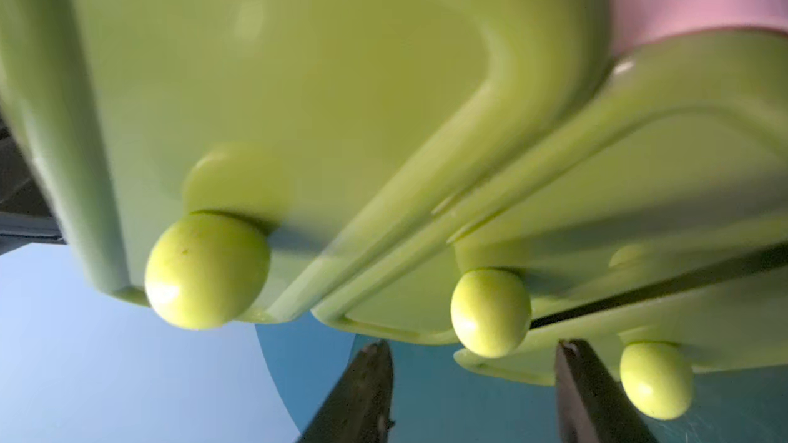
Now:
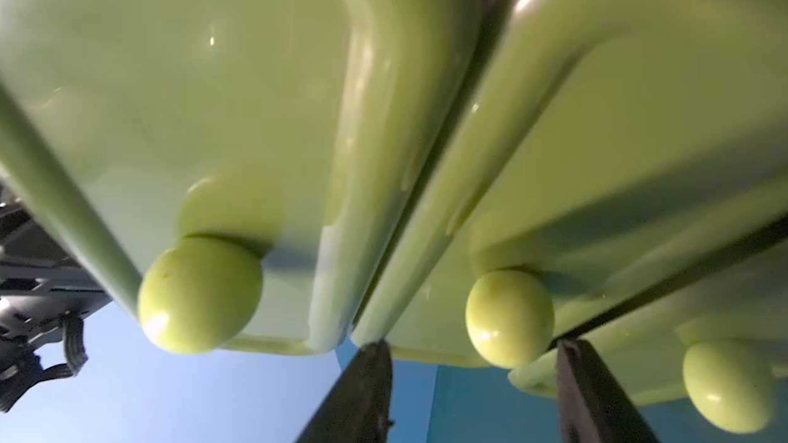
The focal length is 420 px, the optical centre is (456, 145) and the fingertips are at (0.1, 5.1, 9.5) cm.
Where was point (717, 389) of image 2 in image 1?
[649, 382]
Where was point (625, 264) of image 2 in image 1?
[597, 274]
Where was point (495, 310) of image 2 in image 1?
[485, 305]
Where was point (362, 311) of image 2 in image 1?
[336, 289]
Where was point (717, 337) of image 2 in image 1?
[653, 340]
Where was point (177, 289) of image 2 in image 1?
[193, 266]
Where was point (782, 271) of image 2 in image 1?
[728, 297]
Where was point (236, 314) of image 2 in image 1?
[246, 293]
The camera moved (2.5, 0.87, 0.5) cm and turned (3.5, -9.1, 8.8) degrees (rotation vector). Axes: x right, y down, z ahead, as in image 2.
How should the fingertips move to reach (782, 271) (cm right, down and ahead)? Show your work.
Same point in image 1: (728, 297)
Lens distortion: small
Without the rotation = (728, 297) rotated by (-3.5, 9.1, -8.8) degrees = (870, 293)
Disparity in x = 870 - 782 = 88 px
Pixels from centre = 870 - 456 = 414 px
Depth = (focal length × move right - pixels from centre × move ahead) / disparity = (420 × 2.5 - 414 × 0.5) / 88 = (1050 - 207) / 88 = 843 / 88 = 9.6 cm
Right of the camera ≈ 7.4 cm
Down from the camera ≈ 2.7 cm
Offset = (right, down, depth) - fingertips = (7.4, 2.7, 9.6) - (0.1, 5.1, 9.5) = (7.3, -2.4, 0.1) cm
If I closed now, would that point be between the fingertips? no
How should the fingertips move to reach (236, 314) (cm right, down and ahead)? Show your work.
Same point in image 1: (246, 293)
Lens distortion: small
Without the rotation = (246, 293) rotated by (-3.5, 9.1, -8.8) degrees = (345, 337)
Disparity in x = 345 - 236 = 109 px
Pixels from centre = 345 - 456 = -111 px
Depth = (focal length × move right - pixels from centre × move ahead) / disparity = (420 × 2.5 - (-111) × 0.5) / 109 = (1050 - (-55.5)) / 109 = 1105.5 / 109 = 10.1 cm
Right of the camera ≈ -5.3 cm
Down from the camera ≈ 3.9 cm
Offset = (right, down, depth) - fingertips = (-5.3, 3.9, 10.1) - (0.1, 5.1, 9.5) = (-5.4, -1.2, 0.6) cm
If I closed now, would that point be between the fingertips? no
